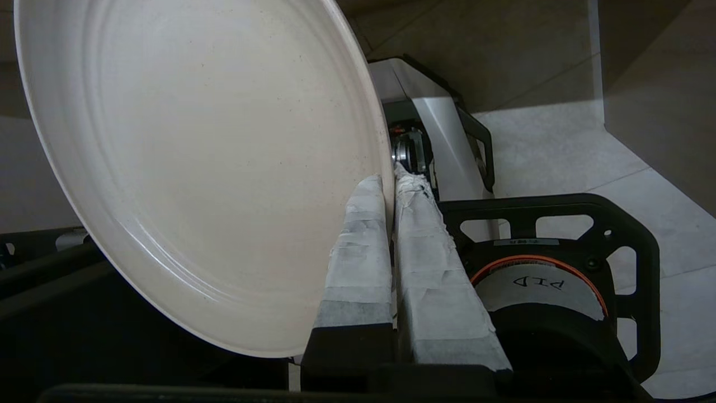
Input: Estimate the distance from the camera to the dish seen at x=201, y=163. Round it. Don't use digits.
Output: Seven inches
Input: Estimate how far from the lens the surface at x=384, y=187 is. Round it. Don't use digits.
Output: Five inches
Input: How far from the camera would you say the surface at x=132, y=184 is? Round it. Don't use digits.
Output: Eight inches
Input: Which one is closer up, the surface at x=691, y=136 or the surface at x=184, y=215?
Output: The surface at x=184, y=215
